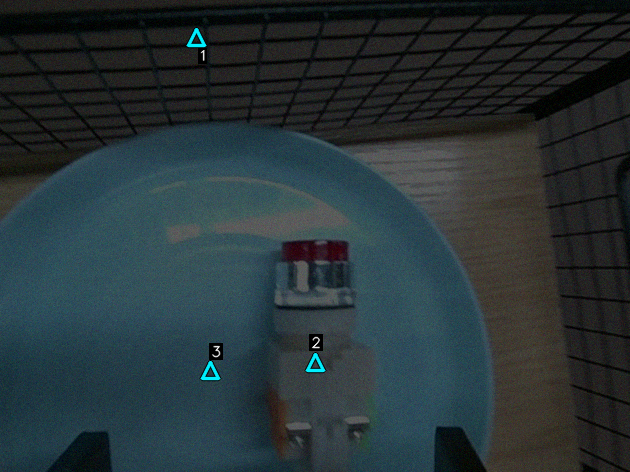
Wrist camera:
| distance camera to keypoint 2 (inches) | 7.5 |
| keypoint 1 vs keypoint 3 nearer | keypoint 3 |
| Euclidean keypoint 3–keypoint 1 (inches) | 7.1 |
